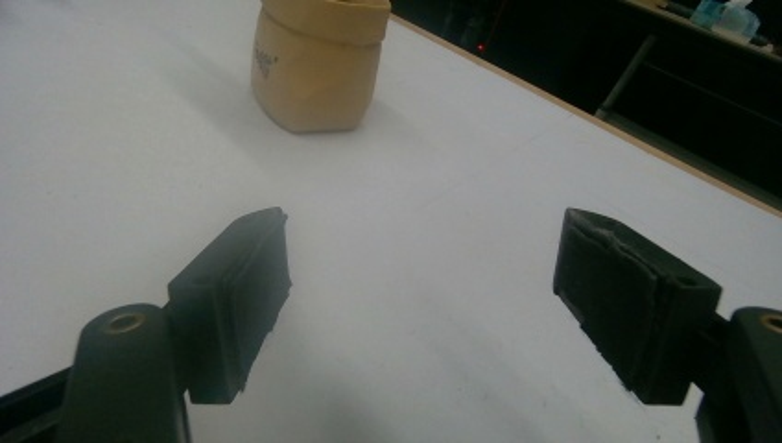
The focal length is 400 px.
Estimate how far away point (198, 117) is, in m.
0.230
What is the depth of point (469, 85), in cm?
39.8
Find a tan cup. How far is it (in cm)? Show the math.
Position in the image: (318, 63)
Edges: (253, 66), (377, 66)
Size in pixels = 377 − 253 = 124 px
Physical size ≈ 7.3 cm
Depth = focal length × physical size ÷ size in pixels = 400 × 7.3 ÷ 124 = 23.5 cm
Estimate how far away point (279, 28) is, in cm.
21.0
